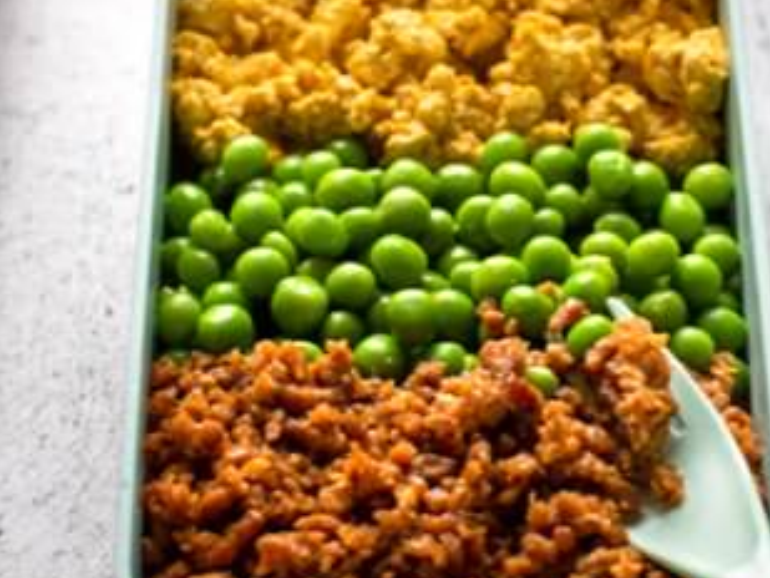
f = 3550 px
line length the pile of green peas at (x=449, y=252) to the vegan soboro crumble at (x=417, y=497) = 6.2 cm.
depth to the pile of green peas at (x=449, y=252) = 59.9 cm.
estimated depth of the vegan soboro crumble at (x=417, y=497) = 54.8 cm.
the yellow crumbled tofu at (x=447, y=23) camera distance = 62.1 cm.
